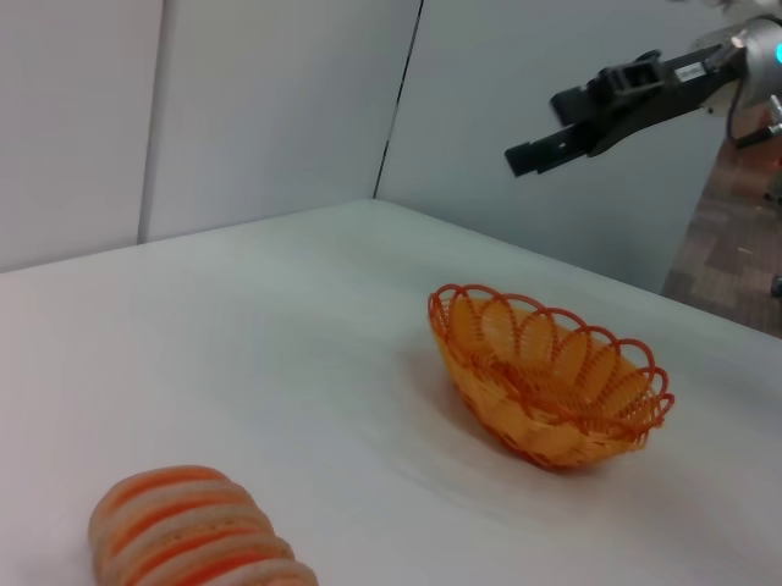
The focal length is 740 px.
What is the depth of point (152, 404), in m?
0.377
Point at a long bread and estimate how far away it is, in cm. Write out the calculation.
Position in the image: (197, 529)
Opposite edges: (88, 525), (271, 525)
Apparent size = 271 - 88 = 183 px
True size ≈ 6.4 cm
Distance = focal length * true size / apparent size = 740 * 6.4 / 183 = 25.9 cm
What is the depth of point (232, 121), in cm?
62.8
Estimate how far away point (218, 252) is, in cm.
60.7
